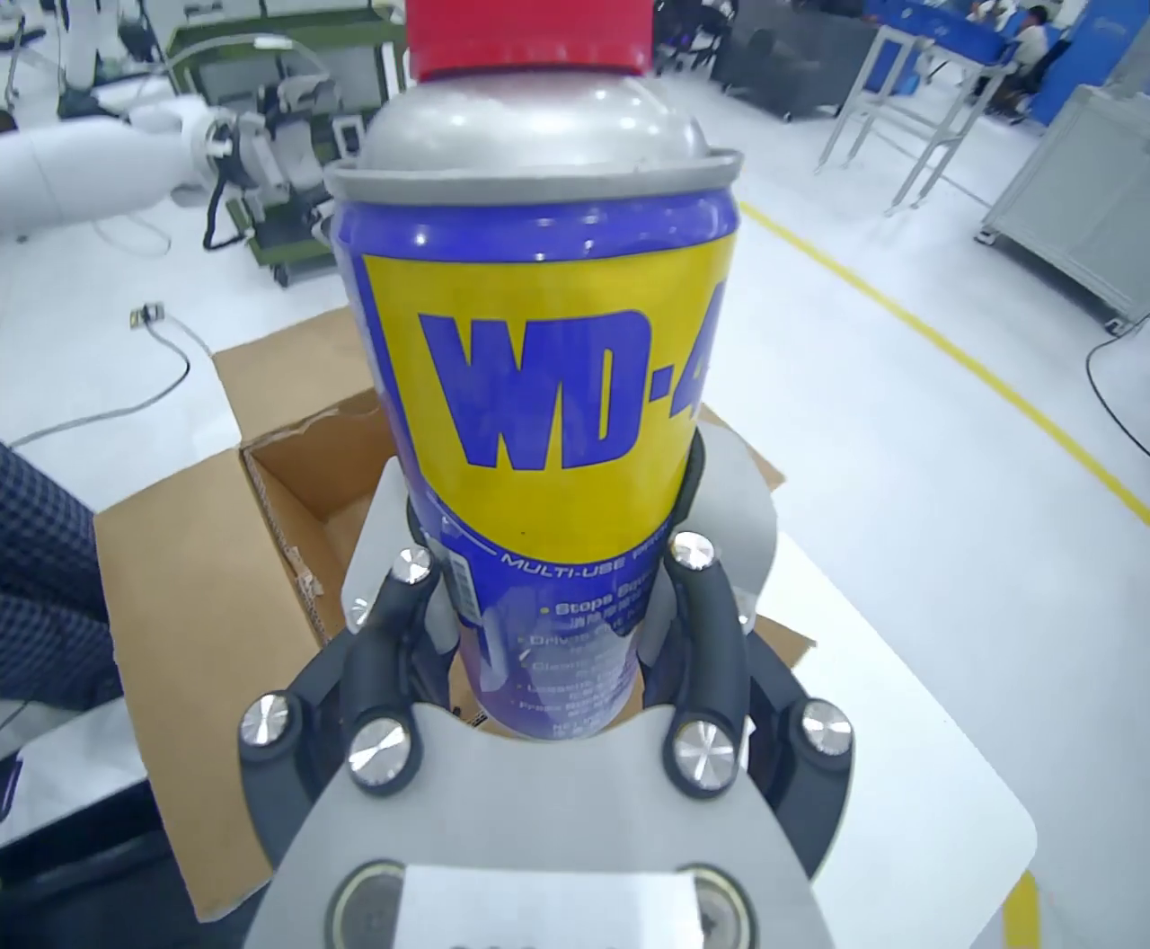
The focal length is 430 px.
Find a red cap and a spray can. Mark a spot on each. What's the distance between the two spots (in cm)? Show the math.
Red cap: at (449, 34), depth ≈ 5.4 cm
Spray can: at (533, 235), depth ≈ 5.2 cm
Gap in the image plane ≈ 3.1 cm
Depth gap = 5.4 - 5.2 = 0.2 cm
Straight-line distance = sqrt(gap in the image plane^2 + depth gap^2) = sqrt(3.1^2 + 0.2^2) = 3.1 cm
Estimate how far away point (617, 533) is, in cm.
8.2
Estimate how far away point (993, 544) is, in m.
1.191
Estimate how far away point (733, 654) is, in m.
0.070
